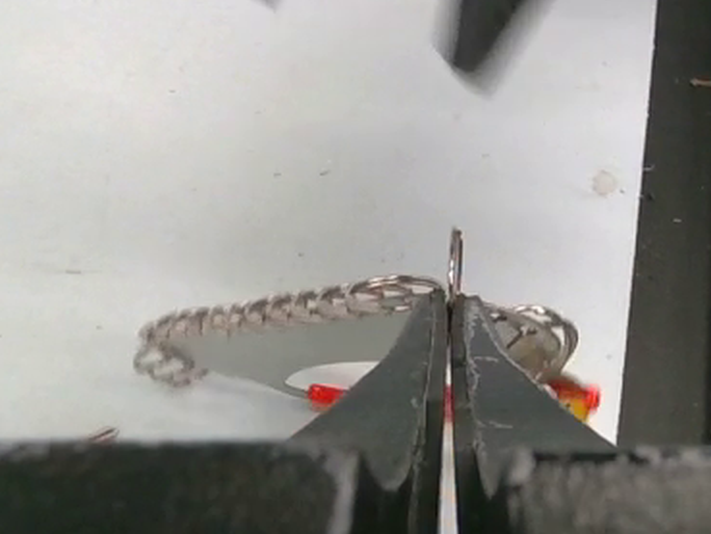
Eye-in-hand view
- Who is nearer to the camera, pixel column 395, row 400 or pixel column 214, row 249? Answer in JSON.
- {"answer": "pixel column 395, row 400"}
- Guess how far pixel column 584, row 201 is from the lens. Use mm. No need to be exact. Answer in JSON.
- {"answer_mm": 311}
- So how far is pixel column 83, row 186 from pixel column 397, row 176 in mm? No need to be exact. Answer in JSON.
- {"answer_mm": 137}
- For this image, determine the depth of pixel column 83, row 186. Use mm. No need to be exact. Answer in JSON.
- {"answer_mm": 345}
